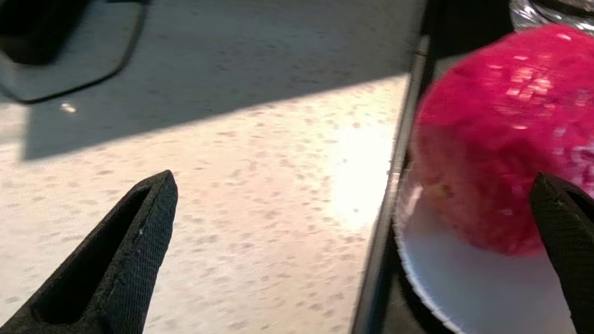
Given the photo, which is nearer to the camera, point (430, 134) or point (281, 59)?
point (430, 134)

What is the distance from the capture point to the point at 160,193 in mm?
108

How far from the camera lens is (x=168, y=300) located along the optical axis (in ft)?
0.662

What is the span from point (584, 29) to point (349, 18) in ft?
0.425

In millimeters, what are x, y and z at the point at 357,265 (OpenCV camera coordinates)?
(27, 44, 201)

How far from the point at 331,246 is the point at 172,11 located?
19.7cm

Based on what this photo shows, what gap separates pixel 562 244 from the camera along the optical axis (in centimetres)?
9.9

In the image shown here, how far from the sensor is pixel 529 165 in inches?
5.39

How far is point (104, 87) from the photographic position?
0.281 m

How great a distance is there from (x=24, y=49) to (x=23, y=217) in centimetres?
11.0

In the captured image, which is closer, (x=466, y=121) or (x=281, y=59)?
(x=466, y=121)

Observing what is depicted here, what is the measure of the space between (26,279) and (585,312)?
0.229 meters

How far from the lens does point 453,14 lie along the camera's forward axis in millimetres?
277

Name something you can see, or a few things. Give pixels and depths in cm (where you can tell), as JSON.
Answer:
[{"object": "black cable", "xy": [79, 88]}, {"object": "speckled countertop", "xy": [216, 176], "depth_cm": 23.4}, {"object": "pinkish-red round fruit", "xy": [531, 126], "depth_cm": 13.7}, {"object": "small white paper plate", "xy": [488, 299], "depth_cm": 17.7}]

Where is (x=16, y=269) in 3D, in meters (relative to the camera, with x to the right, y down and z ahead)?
(-0.135, 0.049, 0.223)

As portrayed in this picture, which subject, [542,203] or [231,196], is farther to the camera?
[231,196]

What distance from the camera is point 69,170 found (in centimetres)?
25.0

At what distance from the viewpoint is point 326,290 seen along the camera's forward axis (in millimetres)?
197
